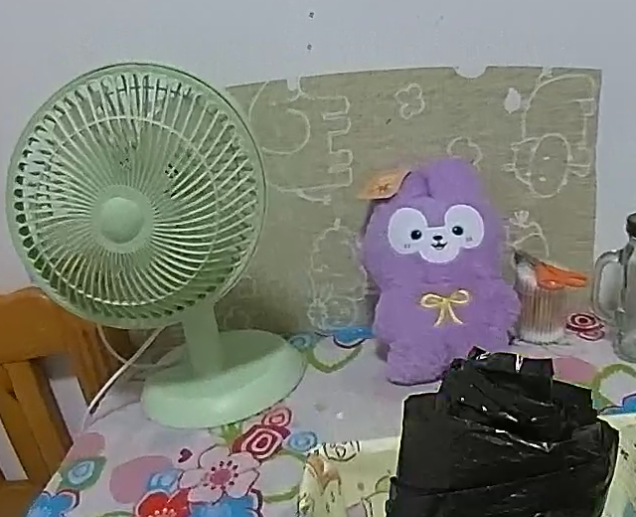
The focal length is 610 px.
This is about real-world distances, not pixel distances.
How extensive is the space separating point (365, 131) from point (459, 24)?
0.151m

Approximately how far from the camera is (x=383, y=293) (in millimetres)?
588

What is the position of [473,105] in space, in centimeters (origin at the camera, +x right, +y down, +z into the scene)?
(15.6, -16.7, 62.7)

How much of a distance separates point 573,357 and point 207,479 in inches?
14.69

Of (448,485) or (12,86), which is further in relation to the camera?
(12,86)

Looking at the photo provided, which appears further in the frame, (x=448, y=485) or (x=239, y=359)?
(x=239, y=359)

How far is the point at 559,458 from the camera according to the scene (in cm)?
8.7

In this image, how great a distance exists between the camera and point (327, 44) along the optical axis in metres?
0.625

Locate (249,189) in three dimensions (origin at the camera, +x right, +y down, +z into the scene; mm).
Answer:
(-54, -54, 473)

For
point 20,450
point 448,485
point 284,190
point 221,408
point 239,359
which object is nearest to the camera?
point 448,485

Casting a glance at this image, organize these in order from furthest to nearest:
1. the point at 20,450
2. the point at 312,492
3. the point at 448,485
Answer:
the point at 20,450 > the point at 312,492 > the point at 448,485

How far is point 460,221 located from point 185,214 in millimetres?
270

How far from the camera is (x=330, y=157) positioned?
66.1 centimetres

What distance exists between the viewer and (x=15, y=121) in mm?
676

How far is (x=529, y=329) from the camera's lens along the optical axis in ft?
2.009

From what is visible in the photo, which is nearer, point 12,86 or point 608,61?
point 608,61

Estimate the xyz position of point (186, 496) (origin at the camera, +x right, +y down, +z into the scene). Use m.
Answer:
(-0.113, 0.181, 0.457)

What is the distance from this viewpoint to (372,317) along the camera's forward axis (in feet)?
2.337

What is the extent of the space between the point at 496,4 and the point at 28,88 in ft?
1.748

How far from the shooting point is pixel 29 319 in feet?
2.336

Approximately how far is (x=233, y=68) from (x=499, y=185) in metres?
0.318

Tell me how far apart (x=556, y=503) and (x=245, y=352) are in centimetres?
56.5

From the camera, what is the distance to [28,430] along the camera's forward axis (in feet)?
2.537
